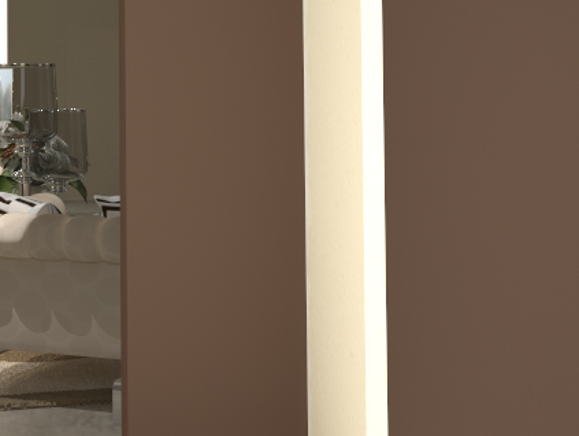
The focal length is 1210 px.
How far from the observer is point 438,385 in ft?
3.22

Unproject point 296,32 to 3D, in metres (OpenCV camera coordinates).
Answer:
(0.01, -0.14, 0.92)

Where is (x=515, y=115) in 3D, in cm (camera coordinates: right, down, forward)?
(18, -8, 98)

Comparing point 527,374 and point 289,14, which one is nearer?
point 289,14

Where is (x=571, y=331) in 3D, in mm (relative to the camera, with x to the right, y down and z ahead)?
(226, 89, 1008)

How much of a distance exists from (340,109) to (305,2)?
0.12 meters

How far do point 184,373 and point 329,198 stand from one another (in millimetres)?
175

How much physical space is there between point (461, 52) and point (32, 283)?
8.88 ft

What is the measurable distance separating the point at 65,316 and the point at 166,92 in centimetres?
266

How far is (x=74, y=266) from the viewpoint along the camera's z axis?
345 cm

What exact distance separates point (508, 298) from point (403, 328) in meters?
0.09

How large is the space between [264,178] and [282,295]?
9cm

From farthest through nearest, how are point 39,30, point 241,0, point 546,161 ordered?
point 39,30 → point 546,161 → point 241,0

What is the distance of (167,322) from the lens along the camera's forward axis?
3.02 feet

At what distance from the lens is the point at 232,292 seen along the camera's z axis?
0.93 meters

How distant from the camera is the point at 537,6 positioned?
0.97 metres

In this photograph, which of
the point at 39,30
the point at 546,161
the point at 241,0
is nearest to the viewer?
the point at 241,0

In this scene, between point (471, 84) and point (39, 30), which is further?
point (39, 30)

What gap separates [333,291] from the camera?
88cm

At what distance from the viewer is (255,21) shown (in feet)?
2.99

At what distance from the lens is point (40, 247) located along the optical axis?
135 inches

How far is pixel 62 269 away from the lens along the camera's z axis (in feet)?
11.4
